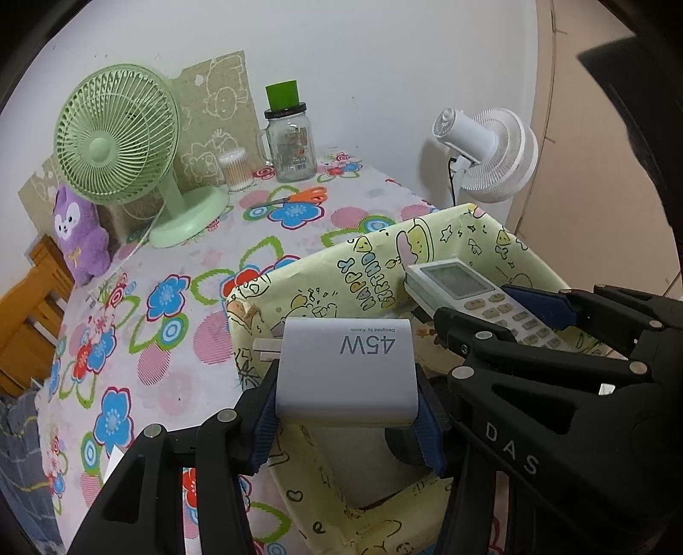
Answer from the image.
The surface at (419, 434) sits 0.087 m from the camera.
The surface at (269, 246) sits 0.323 m from the camera.
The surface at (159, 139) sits 0.221 m from the camera.
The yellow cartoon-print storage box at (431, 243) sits 0.187 m from the camera.
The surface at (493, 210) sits 1.033 m from the camera.
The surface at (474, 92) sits 0.560 m from the camera.
